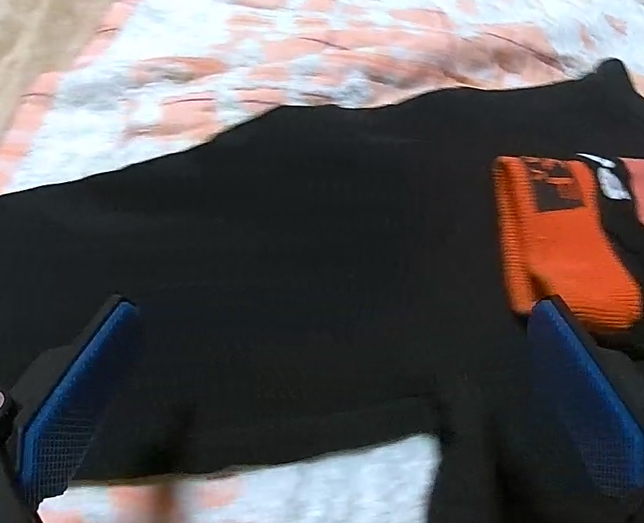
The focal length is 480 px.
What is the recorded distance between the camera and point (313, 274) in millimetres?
183

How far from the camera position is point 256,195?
0.646 ft

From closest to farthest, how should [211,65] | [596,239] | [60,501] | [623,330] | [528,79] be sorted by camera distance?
[60,501] → [623,330] → [596,239] → [211,65] → [528,79]

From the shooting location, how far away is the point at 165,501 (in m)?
0.15

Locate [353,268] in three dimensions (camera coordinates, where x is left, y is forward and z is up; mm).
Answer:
(-12, 185, -3)

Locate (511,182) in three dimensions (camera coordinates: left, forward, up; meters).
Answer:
(-0.085, 0.202, 0.033)

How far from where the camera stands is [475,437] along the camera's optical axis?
0.501ft

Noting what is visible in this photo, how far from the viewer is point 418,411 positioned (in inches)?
6.34

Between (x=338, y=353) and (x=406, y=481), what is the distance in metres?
0.06

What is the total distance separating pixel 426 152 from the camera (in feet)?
0.70

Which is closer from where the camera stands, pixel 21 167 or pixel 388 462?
pixel 388 462

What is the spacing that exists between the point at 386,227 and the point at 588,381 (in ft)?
0.39

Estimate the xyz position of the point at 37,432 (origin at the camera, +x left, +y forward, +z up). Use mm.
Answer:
(48, 68, -31)

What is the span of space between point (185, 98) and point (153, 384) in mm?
148

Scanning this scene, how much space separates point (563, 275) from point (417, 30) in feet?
0.61

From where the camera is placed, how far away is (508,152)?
218 millimetres

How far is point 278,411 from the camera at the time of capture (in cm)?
15.9

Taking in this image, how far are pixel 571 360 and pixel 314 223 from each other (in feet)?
0.40

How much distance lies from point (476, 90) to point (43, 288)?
0.768ft

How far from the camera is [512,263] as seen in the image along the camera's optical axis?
0.19 meters

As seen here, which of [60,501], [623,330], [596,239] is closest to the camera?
[60,501]

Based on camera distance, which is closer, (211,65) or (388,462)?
(388,462)

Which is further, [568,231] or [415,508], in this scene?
[568,231]
